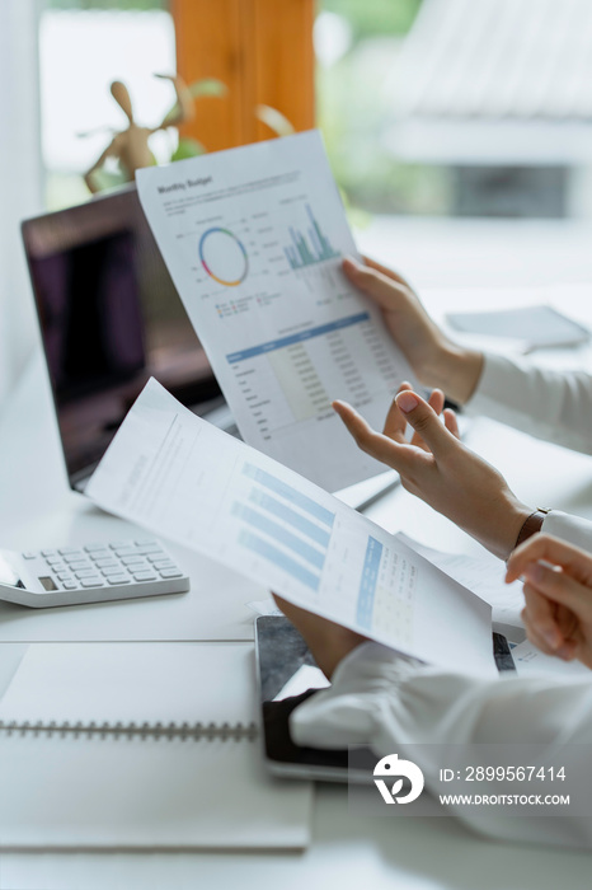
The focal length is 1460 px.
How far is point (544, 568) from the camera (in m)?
0.89
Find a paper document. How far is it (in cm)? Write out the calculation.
Pixel: (285, 532)
Opposite edges: (113, 440), (491, 650)
Apparent size = √((491 - 113)² + (650 - 440)²) = 432 px
Physical size ≈ 26.8 cm
Depth = focal length × physical size / apparent size = 1460 × 26.8 / 432 = 90.6 cm
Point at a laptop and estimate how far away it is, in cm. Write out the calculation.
Pixel: (118, 329)
Opposite edges: (37, 218), (357, 507)
Apparent size = √((357 - 37)² + (507 - 218)²) = 431 px
Physical size ≈ 39.5 cm
Depth = focal length × physical size / apparent size = 1460 × 39.5 / 431 = 133.8 cm
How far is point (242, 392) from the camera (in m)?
1.16
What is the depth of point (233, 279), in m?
1.18
